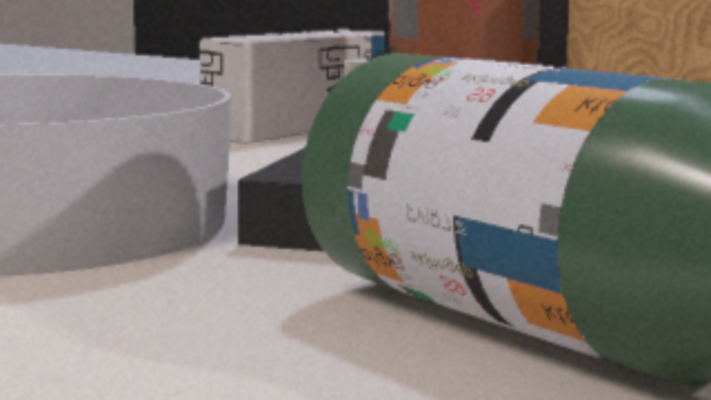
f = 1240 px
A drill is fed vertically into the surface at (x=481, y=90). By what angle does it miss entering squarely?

31°

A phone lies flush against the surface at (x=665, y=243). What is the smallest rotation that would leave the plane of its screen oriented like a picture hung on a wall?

6°

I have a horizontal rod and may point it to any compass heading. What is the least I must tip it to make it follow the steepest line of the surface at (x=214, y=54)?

89°

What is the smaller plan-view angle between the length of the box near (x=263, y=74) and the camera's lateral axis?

53°

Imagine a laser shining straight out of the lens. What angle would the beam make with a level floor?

11°

